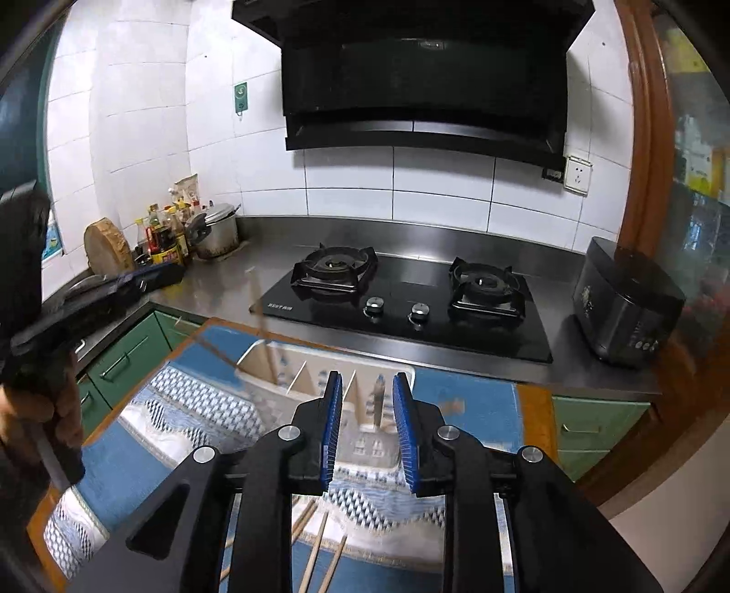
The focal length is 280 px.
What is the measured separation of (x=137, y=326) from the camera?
72.5 centimetres

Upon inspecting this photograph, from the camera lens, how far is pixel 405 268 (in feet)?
2.893

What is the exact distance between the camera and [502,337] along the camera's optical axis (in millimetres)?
586

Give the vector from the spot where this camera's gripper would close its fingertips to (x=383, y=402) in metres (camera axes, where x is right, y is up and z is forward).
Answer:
(0.022, -0.071, 0.187)

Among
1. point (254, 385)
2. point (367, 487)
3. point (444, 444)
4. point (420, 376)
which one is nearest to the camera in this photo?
point (444, 444)

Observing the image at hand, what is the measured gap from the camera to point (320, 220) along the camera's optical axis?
3.256ft

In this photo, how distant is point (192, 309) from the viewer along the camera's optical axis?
28.00 inches

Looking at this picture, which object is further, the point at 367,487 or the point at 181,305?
the point at 181,305

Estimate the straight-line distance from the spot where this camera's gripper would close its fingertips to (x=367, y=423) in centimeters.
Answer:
16.4

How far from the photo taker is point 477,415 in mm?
395

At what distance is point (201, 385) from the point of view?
1.461 feet

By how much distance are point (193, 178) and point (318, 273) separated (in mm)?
892

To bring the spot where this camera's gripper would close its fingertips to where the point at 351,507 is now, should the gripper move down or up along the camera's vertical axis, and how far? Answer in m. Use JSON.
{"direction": "down", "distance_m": 0.203}

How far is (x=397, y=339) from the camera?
0.595 m

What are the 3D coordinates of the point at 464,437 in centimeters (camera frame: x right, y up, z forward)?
(3.0, -3.9, 7.5)

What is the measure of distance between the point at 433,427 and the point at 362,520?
27.9 cm

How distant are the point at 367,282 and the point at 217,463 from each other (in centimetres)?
75.5

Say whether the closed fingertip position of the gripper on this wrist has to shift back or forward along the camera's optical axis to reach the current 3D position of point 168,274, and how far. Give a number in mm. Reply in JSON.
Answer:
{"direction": "forward", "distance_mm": 46}

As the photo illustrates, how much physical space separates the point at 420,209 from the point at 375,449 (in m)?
0.798

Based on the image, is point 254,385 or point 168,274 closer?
point 168,274

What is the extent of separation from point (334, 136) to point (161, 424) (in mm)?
895

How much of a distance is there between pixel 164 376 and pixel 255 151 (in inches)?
35.33

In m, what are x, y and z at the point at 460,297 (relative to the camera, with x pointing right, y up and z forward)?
(0.246, 0.034, 0.687)

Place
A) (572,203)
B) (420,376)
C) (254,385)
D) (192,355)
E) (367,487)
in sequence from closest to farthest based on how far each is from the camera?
(254,385)
(367,487)
(420,376)
(192,355)
(572,203)

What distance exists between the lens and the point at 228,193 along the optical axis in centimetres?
106.4

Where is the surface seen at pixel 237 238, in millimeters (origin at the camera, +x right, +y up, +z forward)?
(-538, 306, 1090)

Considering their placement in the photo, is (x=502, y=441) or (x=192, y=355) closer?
(x=502, y=441)
